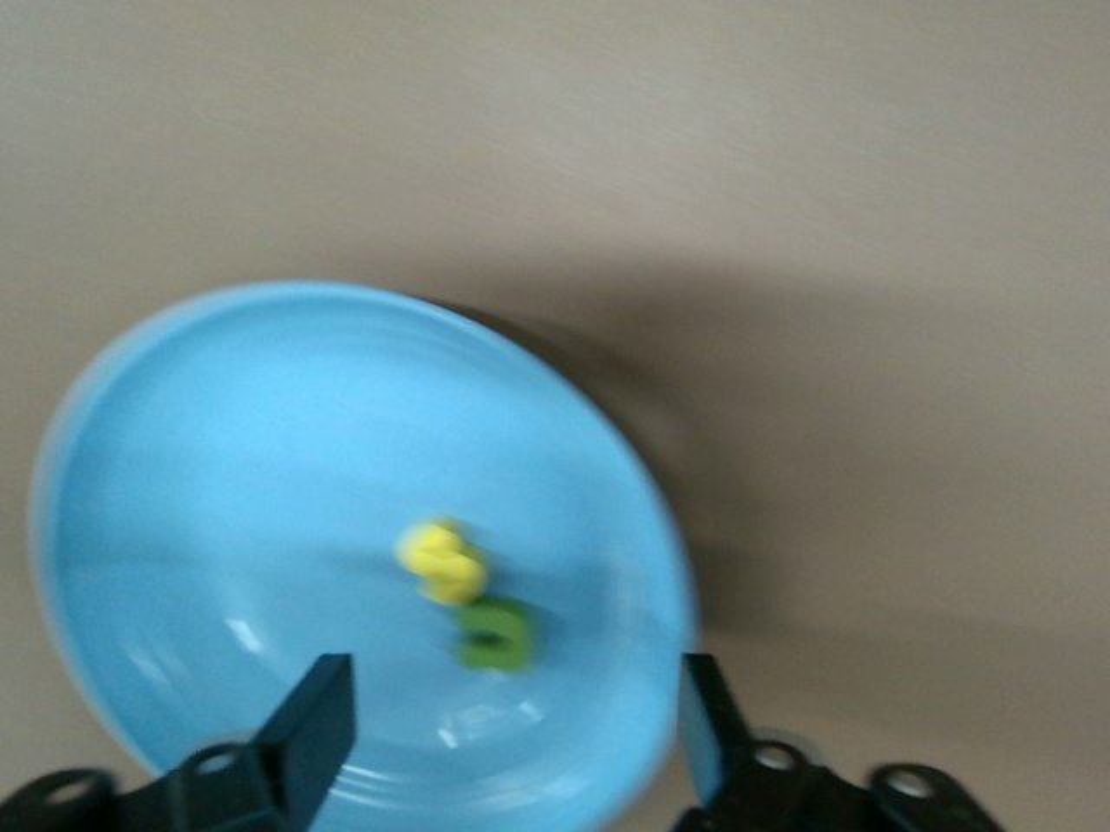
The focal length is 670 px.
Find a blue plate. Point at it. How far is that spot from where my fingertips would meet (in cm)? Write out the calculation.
Where the fingertips would meet: pixel (518, 677), depth: about 16.4 cm
Blue plate: pixel (240, 460), depth: about 20.4 cm
Forward = object depth - fingertip depth = 20.4 - 16.4 = 4.0 cm
Right of the fingertips: about -8.7 cm
Down from the fingertips: about -5.1 cm
Distance = sqrt(forward^2 + right^2 + down^2) = sqrt(4.0^2 + (-8.7)^2 + (-5.1)^2) = 10.8 cm
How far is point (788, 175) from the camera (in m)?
0.17
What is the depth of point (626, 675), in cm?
19.9
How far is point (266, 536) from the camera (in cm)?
21.1
